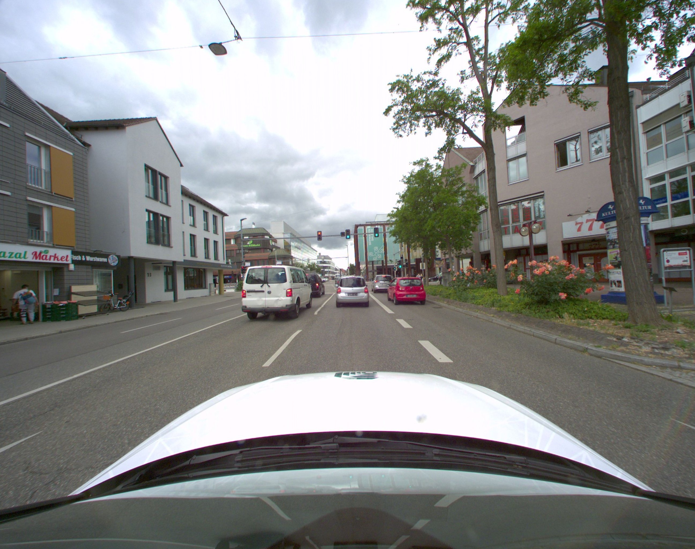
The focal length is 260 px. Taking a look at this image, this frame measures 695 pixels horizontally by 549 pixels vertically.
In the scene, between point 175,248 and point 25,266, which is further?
point 175,248

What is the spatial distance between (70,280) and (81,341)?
817cm

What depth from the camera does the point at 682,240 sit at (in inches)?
661

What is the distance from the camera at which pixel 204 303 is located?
19880 millimetres

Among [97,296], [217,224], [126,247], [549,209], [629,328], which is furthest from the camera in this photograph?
[217,224]

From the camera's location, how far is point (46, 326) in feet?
35.7

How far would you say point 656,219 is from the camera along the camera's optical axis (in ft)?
52.4

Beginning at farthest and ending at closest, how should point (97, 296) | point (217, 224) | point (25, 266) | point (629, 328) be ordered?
point (217, 224), point (97, 296), point (25, 266), point (629, 328)

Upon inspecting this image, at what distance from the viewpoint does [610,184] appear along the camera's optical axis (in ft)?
20.6

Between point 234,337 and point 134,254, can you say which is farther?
point 134,254

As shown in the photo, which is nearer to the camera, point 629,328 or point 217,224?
point 629,328

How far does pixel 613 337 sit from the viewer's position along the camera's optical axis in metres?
4.98

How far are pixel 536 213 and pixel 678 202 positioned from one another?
23.4 feet

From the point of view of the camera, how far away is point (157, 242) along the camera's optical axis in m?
19.0

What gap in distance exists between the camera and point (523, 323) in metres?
7.21

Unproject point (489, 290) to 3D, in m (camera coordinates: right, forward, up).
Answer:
(6.35, 12.05, -0.80)

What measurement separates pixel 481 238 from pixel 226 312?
2333 centimetres

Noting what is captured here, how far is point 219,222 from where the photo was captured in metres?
33.3

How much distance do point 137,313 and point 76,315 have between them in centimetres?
245

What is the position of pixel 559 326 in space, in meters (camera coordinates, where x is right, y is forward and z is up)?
(4.92, 6.19, -1.25)

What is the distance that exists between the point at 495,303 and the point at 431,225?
6888mm

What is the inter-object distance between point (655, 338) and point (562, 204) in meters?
18.4

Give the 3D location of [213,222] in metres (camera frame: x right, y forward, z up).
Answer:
(-17.19, 32.12, 6.16)
